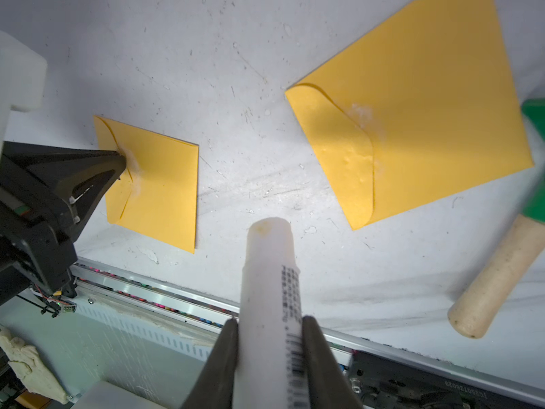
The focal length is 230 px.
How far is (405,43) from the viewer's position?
12.9cm

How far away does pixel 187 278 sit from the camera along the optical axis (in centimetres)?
27.3

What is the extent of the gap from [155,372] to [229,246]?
34.3cm

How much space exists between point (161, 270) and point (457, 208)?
297mm

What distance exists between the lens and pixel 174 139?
0.20m

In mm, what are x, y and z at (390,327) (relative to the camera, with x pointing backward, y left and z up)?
(-220, -111, -107)

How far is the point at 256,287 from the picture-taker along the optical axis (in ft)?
0.28

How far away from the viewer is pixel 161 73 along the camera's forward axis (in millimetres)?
174

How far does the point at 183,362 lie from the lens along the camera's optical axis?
14.37 inches

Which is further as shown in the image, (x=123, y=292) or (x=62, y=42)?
(x=123, y=292)

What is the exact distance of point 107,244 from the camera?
0.29m

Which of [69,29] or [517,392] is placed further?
[517,392]

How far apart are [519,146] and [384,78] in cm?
8.6

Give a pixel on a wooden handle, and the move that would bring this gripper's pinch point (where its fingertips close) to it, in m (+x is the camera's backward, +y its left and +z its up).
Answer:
(511, 265), offset (-0.050, -0.150, 0.013)

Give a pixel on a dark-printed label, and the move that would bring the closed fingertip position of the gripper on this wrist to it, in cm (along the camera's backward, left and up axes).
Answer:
[291,300], offset (1.2, -0.8, 1.6)

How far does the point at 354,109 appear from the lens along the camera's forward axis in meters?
0.15

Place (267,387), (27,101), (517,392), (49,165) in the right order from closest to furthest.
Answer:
(267,387)
(27,101)
(49,165)
(517,392)

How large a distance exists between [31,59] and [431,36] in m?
0.21

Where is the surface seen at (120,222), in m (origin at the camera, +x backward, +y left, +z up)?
(-0.263, 0.177, -0.019)
